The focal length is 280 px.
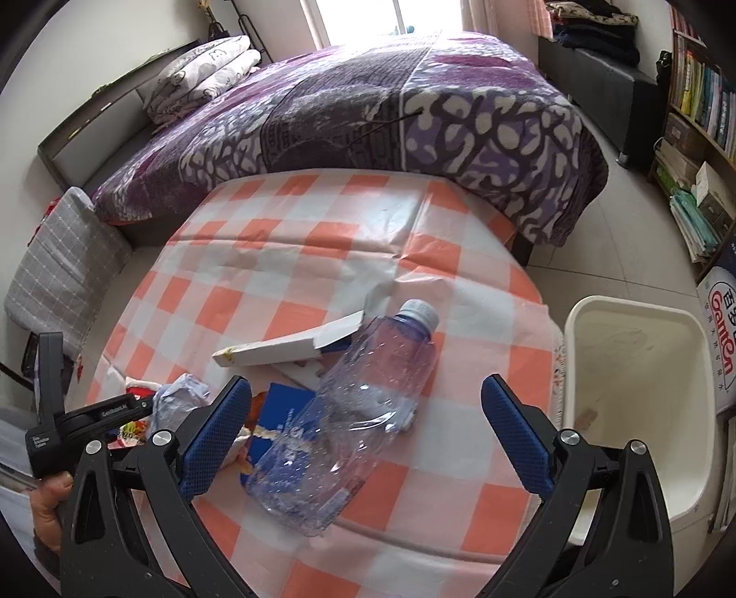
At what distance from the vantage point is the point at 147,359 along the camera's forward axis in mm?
289

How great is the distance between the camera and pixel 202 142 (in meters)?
0.500

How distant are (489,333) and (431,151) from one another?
11.02 inches

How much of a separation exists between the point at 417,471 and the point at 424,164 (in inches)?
14.98

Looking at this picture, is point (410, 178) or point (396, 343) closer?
point (396, 343)

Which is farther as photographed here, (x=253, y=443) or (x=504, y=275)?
(x=504, y=275)

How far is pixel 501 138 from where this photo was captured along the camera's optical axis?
31.1 centimetres

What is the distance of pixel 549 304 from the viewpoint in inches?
18.94

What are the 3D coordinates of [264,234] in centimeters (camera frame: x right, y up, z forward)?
(-13.1, 8.4, 33.6)

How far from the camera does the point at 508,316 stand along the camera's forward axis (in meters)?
0.224

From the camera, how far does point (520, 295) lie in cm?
24.9

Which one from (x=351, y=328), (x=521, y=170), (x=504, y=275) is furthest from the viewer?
(x=521, y=170)

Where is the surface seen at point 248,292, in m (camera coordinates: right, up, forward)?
(-0.136, 0.009, 0.304)

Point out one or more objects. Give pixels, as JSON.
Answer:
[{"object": "empty clear plastic bottle", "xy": [354, 414]}, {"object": "white bin", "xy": [643, 391]}]

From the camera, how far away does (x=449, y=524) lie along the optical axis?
14.8 cm

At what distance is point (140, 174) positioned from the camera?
622 mm

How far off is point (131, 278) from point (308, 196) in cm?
109.5

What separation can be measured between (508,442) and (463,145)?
378 mm
